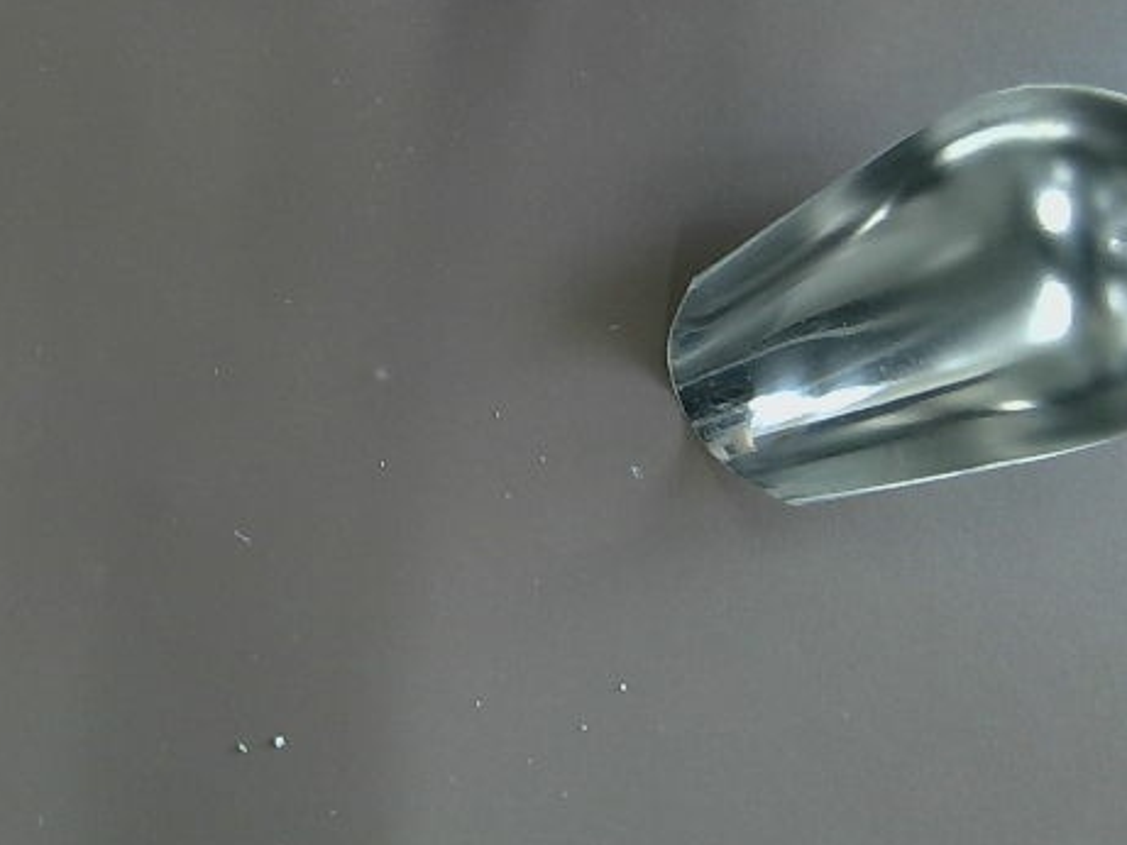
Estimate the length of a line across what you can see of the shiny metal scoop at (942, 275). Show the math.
Real span ≈ 9.4 cm
Edge pixels: (914, 136), (982, 467)
Apparent span = sqrt((982 - 914)^2 + (467 - 136)^2) = 338 px
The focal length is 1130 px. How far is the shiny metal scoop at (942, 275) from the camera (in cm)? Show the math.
Depth = focal length * real span / apparent span = 1130 * 9.4 / 338 = 31.4 cm
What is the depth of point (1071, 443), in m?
0.310
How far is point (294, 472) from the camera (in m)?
0.340
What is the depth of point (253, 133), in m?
0.347
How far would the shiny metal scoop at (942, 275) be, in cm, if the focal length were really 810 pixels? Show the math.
Depth = focal length * real span / apparent span = 810 * 9.4 / 338 = 22.5 cm
